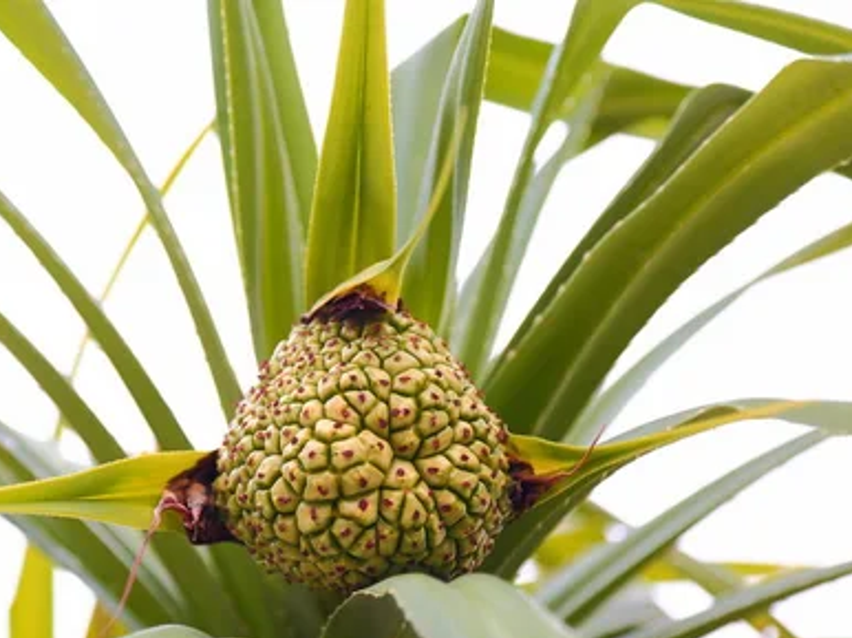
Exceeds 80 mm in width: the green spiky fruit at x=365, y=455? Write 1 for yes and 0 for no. 1
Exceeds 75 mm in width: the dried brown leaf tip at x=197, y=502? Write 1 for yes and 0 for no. 0
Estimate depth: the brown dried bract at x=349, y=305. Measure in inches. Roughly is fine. approx. 38 in
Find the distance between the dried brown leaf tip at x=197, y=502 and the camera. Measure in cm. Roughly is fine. approx. 95 cm
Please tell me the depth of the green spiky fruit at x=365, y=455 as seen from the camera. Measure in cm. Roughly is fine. approx. 91 cm
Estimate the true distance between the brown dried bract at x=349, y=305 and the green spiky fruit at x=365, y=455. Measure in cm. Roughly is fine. approx. 10 cm
